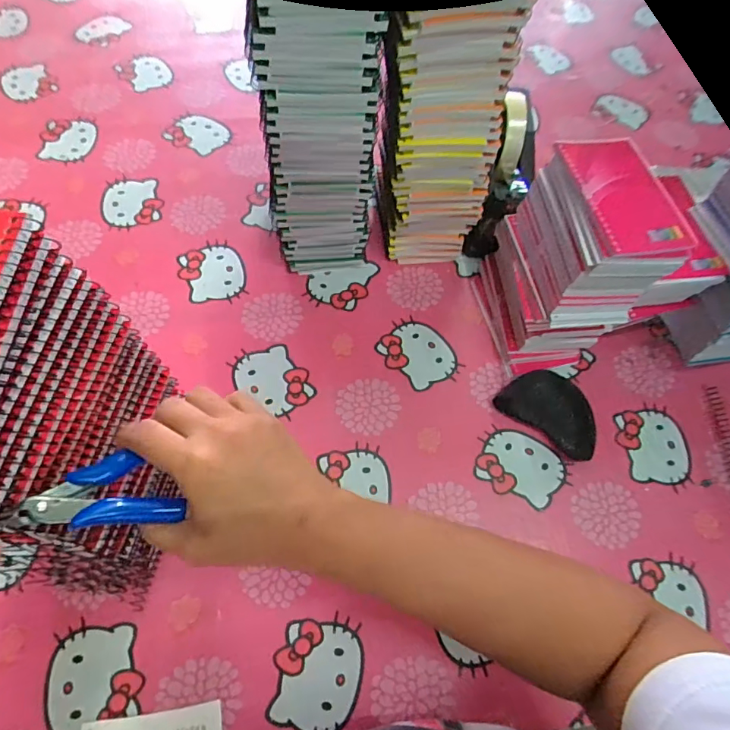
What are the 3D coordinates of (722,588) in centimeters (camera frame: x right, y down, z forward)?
(33.5, 20.9, 43.9)

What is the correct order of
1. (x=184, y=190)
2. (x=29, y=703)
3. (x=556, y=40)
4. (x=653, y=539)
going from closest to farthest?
(x=29, y=703)
(x=653, y=539)
(x=184, y=190)
(x=556, y=40)

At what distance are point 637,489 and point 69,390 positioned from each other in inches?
19.77

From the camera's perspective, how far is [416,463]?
47.3cm

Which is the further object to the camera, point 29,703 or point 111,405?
point 29,703

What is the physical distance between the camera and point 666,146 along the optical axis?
713 millimetres

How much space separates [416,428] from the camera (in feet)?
1.60

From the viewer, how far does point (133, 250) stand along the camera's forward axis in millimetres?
561

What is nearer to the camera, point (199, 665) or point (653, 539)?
point (199, 665)

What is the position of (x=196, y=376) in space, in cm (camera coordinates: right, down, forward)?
(-17.8, 1.2, 49.5)

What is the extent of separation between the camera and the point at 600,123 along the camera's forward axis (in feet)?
2.35

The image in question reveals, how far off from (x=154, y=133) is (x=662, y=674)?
0.77 m

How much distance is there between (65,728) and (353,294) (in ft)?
1.53

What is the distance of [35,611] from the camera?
398 mm

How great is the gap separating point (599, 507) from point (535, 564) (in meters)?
0.22

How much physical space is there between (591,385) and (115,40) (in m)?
0.85

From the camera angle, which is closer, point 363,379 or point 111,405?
point 111,405

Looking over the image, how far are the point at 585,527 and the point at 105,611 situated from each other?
1.453 feet

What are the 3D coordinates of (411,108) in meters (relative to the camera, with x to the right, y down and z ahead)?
(0.040, -0.219, 0.399)

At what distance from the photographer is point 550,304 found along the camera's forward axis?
448 mm

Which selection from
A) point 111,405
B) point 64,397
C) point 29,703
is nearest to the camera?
point 64,397

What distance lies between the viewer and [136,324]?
51.8 cm

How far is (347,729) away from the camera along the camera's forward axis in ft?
1.24
